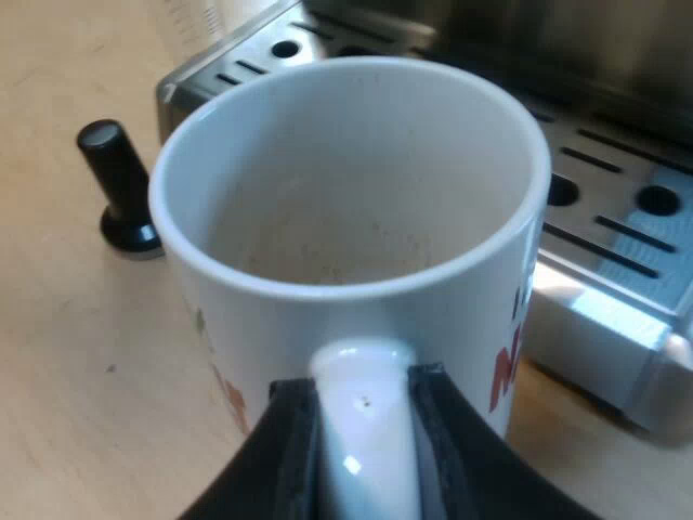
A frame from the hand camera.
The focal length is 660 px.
(1) How much more remote from the camera is the surface at (86, 464) than the handle at (364, 450)? Give it in inches. Format: JSON
Solution: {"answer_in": 7.7}
(2) Q: distance between the surface at (454, 104) and the handle at (364, 450)? Give it in inches. Format: JSON
Solution: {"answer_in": 3.7}
(3) Is the separation between the surface at (22, 345) and the camera under 6.9 inches? Format: JSON
Solution: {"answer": false}
(4) From where this photo was taken, how far away is the surface at (649, 323)? Give it in inches. Format: JSON
Solution: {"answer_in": 9.8}
(5) From where this photo was taken, how far away is the white red-lettered ceramic mug at (347, 185)? Give it in inches. Format: JSON
Solution: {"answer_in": 7.2}
(6) Now find how far the white red-lettered ceramic mug at (347, 185) is from the surface at (11, 230). Give it in inches. Format: JSON
Solution: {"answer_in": 11.8}
(7) Camera distance of the surface at (160, 280)? Give it in inches. Format: JSON
Solution: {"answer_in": 14.2}
